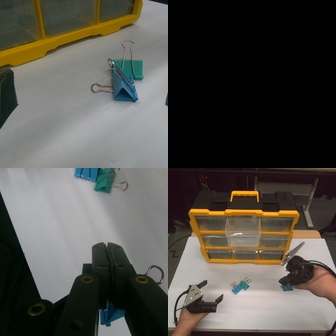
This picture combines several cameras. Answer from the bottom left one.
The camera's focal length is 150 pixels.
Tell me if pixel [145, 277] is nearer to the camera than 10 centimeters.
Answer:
Yes
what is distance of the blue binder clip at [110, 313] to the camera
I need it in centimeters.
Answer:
Roughly 9.1 centimeters from the viewpoint.
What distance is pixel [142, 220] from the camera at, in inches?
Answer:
10.0 inches from the camera.
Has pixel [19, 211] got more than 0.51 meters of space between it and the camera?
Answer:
No
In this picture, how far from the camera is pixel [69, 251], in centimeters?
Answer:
26.6 centimeters, roughly.
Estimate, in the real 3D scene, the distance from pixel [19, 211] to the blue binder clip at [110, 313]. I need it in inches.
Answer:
Somewhere around 10.4 inches.
